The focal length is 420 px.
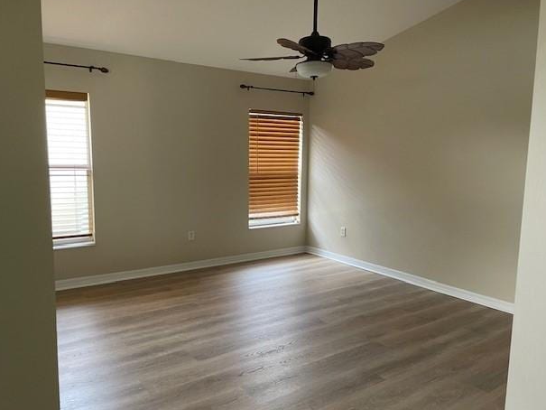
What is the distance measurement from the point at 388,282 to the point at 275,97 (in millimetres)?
2738

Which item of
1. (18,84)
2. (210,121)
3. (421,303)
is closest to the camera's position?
(18,84)

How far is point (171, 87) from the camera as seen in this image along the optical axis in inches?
184

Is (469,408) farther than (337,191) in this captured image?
No

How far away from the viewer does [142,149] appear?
179 inches

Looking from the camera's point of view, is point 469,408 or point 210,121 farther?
point 210,121

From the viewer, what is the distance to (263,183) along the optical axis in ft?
18.3

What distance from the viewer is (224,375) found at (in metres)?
2.60

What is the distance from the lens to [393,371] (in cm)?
268

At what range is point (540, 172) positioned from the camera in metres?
1.54

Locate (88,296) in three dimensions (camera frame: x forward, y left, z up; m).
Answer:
(4.03, 1.80, -0.89)

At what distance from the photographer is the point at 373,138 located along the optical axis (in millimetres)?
4921

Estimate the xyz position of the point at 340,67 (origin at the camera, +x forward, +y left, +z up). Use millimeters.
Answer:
(3014, -489, 994)

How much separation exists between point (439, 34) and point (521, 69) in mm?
942

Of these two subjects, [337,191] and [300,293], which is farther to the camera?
[337,191]

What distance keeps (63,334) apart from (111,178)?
1772mm

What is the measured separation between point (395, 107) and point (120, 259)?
3.48 meters

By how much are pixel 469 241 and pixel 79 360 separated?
3.52m

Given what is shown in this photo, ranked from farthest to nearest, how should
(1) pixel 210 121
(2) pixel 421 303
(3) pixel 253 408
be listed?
(1) pixel 210 121
(2) pixel 421 303
(3) pixel 253 408

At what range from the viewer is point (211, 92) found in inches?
196

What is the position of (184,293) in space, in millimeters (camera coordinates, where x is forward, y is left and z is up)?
(4163, 891, -886)

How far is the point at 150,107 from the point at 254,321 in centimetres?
260

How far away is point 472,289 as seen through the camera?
4.04 meters
